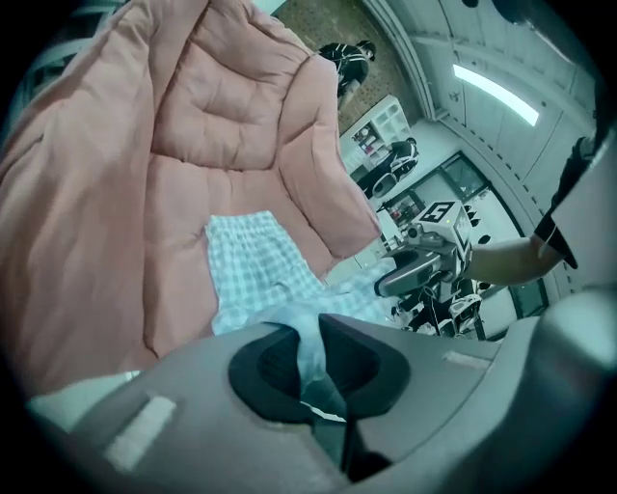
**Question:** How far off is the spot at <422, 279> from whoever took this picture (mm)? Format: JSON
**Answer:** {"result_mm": 174}

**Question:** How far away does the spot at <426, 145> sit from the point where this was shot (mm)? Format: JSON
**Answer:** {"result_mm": 2324}

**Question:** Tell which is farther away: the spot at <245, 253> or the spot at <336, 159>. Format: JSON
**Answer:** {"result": "spot at <336, 159>"}

